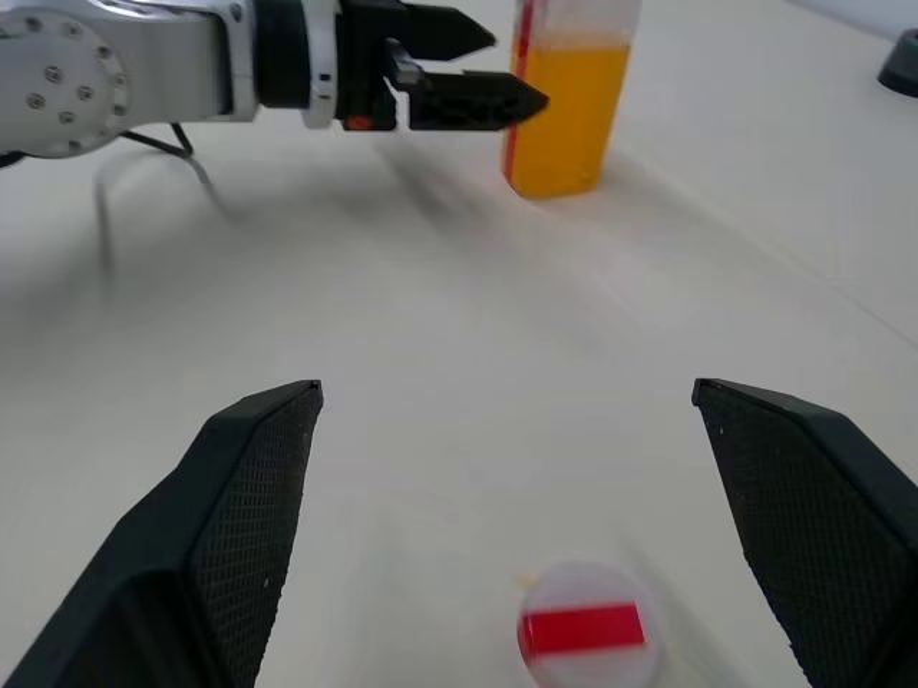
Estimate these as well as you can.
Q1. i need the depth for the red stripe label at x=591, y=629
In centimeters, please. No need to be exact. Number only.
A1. 17

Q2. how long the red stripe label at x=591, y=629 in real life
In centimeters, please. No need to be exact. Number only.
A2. 4

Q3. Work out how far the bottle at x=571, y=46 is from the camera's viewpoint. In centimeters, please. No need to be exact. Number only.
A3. 29

